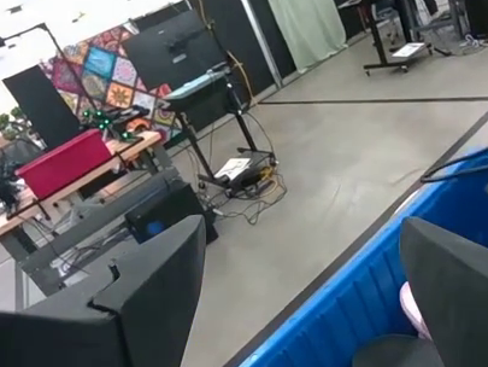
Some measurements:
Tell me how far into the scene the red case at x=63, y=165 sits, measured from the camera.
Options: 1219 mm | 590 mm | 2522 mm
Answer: 2522 mm
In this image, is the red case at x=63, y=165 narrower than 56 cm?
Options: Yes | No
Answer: Yes
